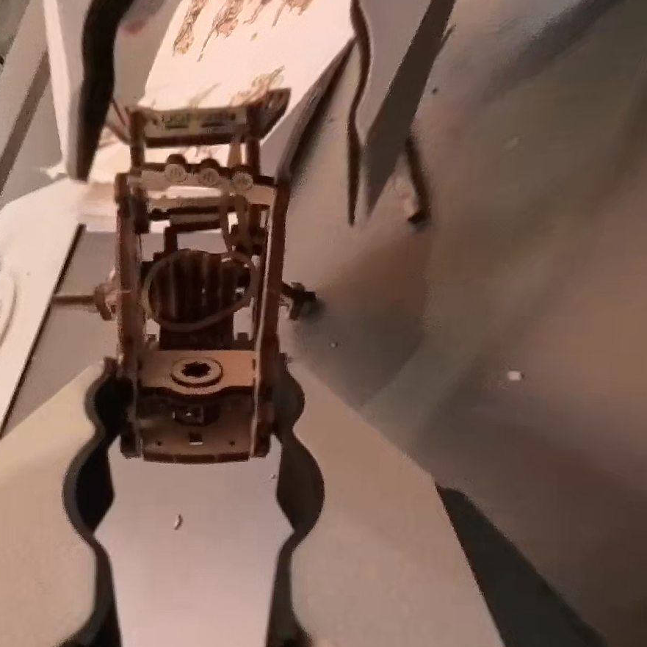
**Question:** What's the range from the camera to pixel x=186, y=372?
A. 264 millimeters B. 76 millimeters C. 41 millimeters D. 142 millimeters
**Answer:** D.

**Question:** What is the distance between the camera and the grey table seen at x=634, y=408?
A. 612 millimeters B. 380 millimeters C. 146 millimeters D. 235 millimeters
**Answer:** C.

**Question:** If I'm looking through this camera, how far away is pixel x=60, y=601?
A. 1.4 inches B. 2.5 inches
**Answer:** B.

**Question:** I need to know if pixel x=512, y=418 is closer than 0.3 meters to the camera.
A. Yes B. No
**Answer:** A.

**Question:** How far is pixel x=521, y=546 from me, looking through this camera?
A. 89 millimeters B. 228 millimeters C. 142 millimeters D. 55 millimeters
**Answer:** C.

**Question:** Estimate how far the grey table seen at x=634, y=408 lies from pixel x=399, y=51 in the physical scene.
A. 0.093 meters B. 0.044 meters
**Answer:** A.

